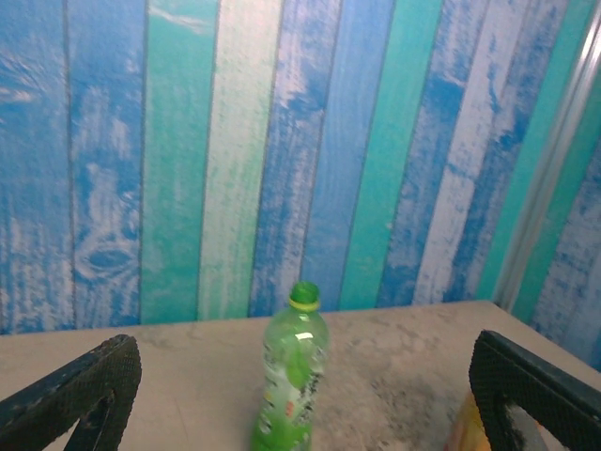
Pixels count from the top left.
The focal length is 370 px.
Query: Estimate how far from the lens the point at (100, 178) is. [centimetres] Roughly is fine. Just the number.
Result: 54
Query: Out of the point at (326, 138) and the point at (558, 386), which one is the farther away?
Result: point at (326, 138)
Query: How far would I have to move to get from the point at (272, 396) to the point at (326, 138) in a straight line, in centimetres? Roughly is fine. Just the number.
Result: 44
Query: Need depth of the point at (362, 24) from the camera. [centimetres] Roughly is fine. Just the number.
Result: 60
